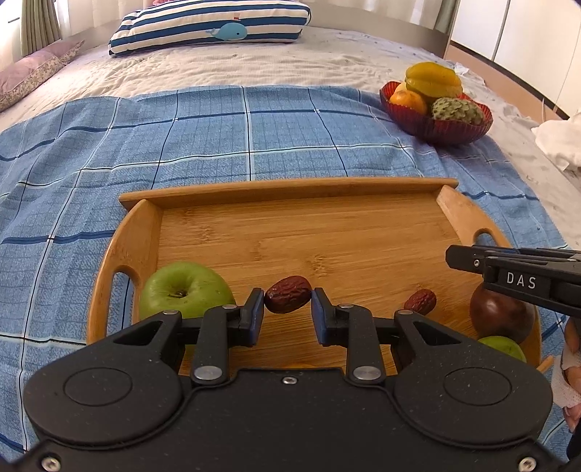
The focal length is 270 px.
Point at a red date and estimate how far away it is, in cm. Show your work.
Pixel: (288, 299)
Endpoints: (280, 280), (295, 309)
Size in pixels = √((295 - 280)² + (309 - 280)²) = 33 px
Physical size ≈ 1.9 cm
Distance from the camera = focal length × physical size / size in pixels = 270 × 1.9 / 33 = 15.5 cm
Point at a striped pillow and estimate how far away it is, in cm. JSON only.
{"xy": [214, 25], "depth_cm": 66.5}
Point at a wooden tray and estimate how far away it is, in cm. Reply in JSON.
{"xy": [326, 225], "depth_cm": 24.1}
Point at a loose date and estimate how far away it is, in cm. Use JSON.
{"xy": [421, 301], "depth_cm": 18.1}
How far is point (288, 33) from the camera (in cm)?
72.8
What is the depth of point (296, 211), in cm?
24.8
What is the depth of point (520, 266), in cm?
10.4
